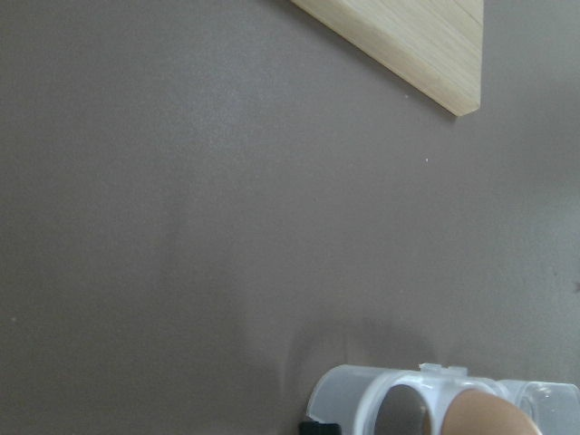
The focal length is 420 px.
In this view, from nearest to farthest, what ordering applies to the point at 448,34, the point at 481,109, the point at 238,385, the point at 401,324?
the point at 238,385, the point at 401,324, the point at 448,34, the point at 481,109

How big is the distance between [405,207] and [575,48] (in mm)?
357

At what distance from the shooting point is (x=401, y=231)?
0.771ft

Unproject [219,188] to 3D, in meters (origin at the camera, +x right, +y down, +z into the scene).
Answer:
(-0.029, -0.013, 0.173)

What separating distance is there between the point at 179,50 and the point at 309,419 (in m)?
0.164

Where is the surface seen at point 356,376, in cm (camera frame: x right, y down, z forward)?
(2.9, 6.8, 18.2)

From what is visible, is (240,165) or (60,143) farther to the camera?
(240,165)

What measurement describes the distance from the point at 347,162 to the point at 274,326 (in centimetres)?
9.2

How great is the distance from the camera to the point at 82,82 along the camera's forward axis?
0.148 metres

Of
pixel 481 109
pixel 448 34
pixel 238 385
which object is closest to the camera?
pixel 238 385

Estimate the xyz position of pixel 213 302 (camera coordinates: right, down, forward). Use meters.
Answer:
(-0.030, 0.032, 0.164)

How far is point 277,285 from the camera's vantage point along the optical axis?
0.182m

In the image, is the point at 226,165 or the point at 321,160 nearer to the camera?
the point at 226,165

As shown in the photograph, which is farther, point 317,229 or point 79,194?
point 317,229

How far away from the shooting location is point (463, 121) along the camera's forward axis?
0.948 feet

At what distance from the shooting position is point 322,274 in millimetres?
197

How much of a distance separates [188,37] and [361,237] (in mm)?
123

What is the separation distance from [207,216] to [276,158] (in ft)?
0.147

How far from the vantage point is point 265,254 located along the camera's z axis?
18.1 centimetres

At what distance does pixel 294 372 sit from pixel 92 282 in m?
0.090

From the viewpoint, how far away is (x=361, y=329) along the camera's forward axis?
8.10 inches

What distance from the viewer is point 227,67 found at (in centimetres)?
18.4

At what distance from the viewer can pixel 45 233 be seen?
135 millimetres
